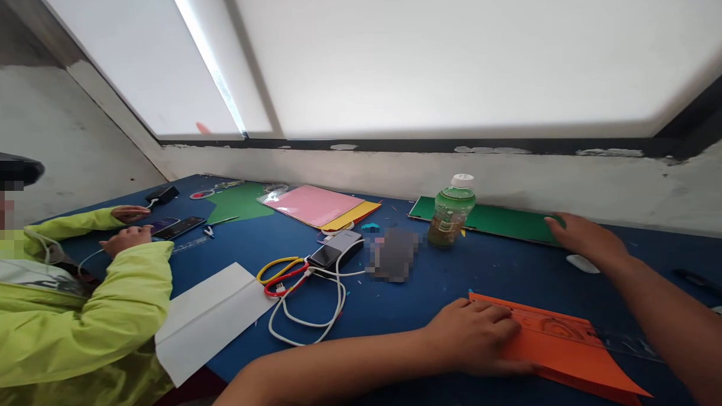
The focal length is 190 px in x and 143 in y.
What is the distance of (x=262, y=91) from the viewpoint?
0.597 meters

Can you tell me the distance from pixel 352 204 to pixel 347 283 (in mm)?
335

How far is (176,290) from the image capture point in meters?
0.345

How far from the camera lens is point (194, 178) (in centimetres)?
106.5

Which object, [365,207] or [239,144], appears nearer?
[365,207]

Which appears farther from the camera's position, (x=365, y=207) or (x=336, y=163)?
(x=336, y=163)

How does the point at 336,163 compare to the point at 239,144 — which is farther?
the point at 239,144

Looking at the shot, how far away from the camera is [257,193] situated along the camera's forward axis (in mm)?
756

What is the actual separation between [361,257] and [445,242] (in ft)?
0.622

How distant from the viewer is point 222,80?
24.01 inches

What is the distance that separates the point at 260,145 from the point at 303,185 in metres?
0.291

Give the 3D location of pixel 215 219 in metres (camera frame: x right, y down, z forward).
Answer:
(-0.485, 0.075, 0.583)

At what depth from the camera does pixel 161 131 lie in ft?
3.711

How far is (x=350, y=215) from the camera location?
55.4cm

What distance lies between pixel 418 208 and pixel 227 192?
801 mm

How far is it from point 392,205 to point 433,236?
0.223 metres

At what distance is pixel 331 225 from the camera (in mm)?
510

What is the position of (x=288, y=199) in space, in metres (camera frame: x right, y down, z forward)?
(-0.277, -0.019, 0.687)

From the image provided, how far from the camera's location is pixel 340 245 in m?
0.392

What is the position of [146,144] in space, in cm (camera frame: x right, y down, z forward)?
(-151.6, -54.6, 120.1)

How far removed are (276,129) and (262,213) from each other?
16.89 inches
